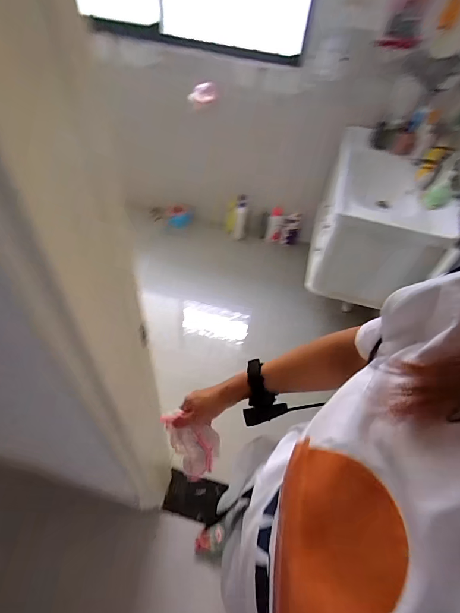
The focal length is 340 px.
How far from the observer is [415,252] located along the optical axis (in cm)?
140.2

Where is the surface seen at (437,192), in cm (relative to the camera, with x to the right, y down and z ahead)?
(85.6, -47.0, 139.9)

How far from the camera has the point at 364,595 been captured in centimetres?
19.5

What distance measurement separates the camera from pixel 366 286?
5.189 ft

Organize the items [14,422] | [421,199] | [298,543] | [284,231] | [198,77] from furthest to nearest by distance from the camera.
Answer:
[284,231] > [198,77] > [421,199] > [14,422] > [298,543]

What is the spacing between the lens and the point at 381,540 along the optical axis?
0.207 m

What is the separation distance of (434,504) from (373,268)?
1.439 metres

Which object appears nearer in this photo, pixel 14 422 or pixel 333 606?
pixel 333 606

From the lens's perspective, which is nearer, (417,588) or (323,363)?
(417,588)

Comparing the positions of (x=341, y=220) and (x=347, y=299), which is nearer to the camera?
(x=341, y=220)

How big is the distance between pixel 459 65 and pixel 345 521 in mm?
1947

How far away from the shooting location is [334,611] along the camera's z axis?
198 millimetres

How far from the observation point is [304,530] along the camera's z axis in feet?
0.778

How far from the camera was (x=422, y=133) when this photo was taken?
1631 millimetres

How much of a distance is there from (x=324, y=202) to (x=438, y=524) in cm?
188.7

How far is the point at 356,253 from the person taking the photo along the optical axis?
1459mm

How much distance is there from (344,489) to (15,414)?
4.433 ft

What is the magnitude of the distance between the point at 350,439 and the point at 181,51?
6.768 ft

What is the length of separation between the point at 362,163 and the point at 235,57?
84.0 centimetres

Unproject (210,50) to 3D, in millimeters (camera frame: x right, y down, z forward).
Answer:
(-97, -1285, 1713)

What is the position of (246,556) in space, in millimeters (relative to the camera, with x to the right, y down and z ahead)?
(18, 262, 354)

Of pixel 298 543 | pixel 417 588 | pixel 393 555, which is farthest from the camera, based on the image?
pixel 298 543

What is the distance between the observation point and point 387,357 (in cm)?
25.8
